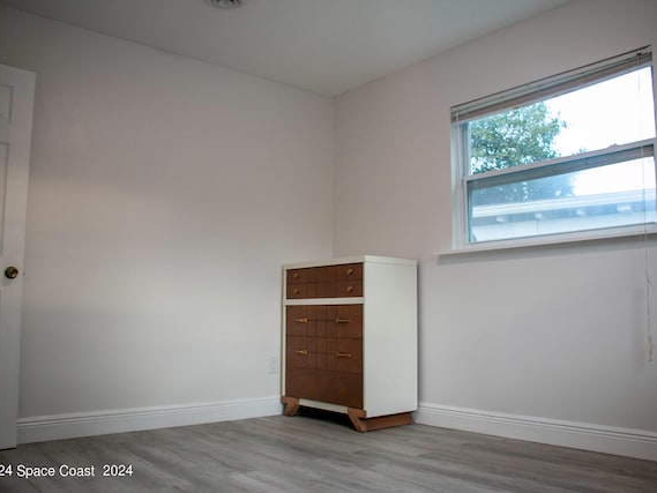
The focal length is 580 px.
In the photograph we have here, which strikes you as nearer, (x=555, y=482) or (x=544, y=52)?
(x=555, y=482)

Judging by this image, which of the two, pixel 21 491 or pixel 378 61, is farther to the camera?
pixel 378 61

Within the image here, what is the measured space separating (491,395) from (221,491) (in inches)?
68.7

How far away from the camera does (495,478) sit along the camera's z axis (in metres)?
2.37

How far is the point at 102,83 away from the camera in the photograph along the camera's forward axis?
3528 mm

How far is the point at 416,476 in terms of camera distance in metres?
2.42

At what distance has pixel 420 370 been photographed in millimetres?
3736

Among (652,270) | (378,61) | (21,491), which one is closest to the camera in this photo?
(21,491)

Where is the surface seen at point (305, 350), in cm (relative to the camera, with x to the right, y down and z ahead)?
(-15, 69, 388)

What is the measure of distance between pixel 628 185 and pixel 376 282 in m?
1.48

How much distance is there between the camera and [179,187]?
378 cm

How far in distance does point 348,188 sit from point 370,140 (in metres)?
0.41

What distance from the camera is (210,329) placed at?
150 inches

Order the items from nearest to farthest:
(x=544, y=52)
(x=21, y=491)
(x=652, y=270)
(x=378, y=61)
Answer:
(x=21, y=491), (x=652, y=270), (x=544, y=52), (x=378, y=61)

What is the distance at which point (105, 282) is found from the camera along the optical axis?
11.2 feet

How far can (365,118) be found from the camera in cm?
437

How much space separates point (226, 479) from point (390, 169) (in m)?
2.45

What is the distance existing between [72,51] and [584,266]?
122 inches

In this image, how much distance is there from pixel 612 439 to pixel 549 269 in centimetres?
89

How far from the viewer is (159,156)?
146 inches

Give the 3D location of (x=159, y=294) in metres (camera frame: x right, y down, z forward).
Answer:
(-1.04, 0.30, 3.62)

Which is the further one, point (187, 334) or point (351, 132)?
point (351, 132)

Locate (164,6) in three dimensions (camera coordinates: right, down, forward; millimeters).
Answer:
(-912, -1337, 3270)
